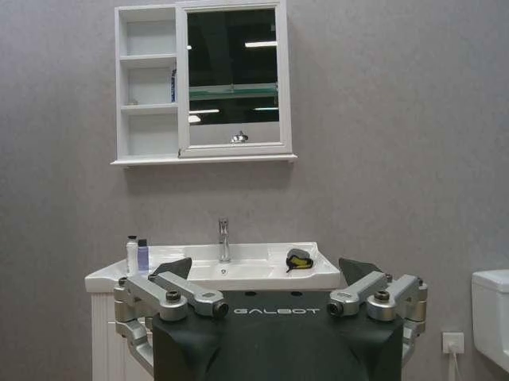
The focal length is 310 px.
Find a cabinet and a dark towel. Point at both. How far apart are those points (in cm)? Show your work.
Cabinet: pixel (146, 87), depth ≈ 142.2 cm
Dark towel: pixel (300, 258), depth ≈ 118.5 cm
Gap in the image plane ≈ 99.2 cm
Depth gap = 142.2 - 118.5 = 23.7 cm
Total distance = sqrt(gap in the image plane^2 + depth gap^2) = sqrt(99.2^2 + 23.7^2) = 102.0 cm
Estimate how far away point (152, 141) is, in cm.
143.0
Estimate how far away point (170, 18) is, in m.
1.391
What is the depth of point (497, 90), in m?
1.363
